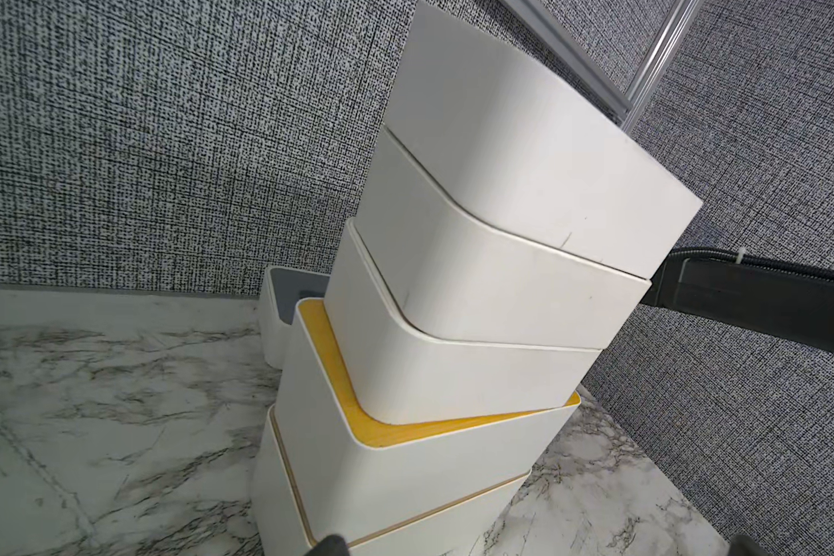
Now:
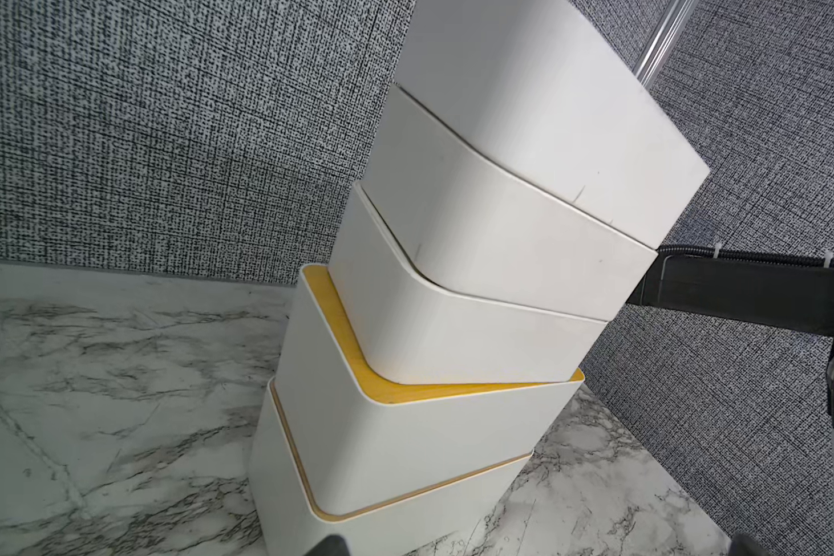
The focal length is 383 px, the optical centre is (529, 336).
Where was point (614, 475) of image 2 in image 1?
[615, 485]
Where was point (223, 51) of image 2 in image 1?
[224, 75]
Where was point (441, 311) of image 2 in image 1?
[430, 357]
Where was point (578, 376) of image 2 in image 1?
[574, 400]
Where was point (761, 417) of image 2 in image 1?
[765, 426]
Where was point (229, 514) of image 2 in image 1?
[233, 537]
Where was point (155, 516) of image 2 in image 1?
[161, 542]
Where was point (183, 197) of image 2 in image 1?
[188, 217]
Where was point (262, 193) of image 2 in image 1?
[265, 210]
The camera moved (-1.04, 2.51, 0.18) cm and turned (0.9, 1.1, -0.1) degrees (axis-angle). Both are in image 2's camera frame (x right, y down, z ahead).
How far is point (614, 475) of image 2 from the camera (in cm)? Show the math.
Same point in image 1: (615, 485)
Lens distortion: small, but non-square pixels can throw off triangulation
Depth by eye ≈ 59.8 cm
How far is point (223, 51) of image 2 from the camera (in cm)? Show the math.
Same point in image 1: (224, 75)
Lens distortion: small, but non-square pixels can throw off triangulation
Depth by eye ≈ 39.4 cm
